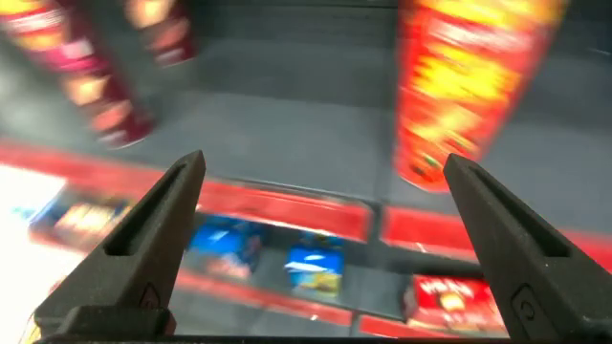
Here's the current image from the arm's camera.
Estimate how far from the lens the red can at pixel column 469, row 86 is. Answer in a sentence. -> From the lens, the red can at pixel column 469, row 86 is about 9.7 in away.
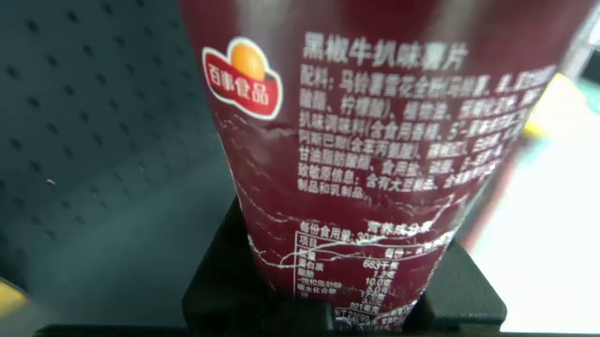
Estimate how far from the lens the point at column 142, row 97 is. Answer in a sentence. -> From the lens, the point at column 142, row 97 is about 11.2 in away.
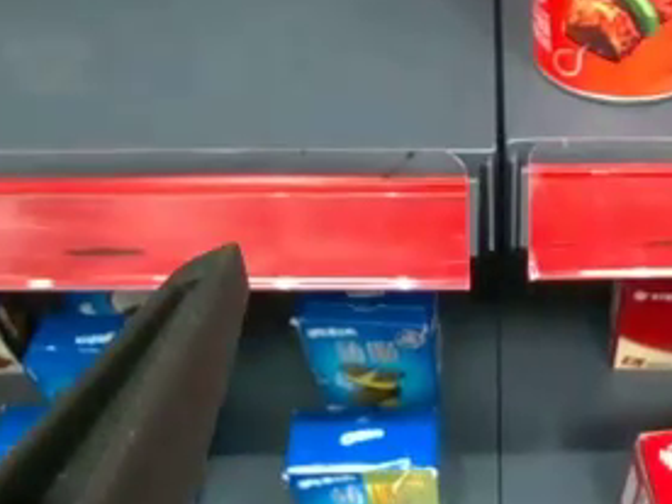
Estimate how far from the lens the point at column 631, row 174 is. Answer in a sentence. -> From the lens, the point at column 631, row 174 is about 10.9 in away.
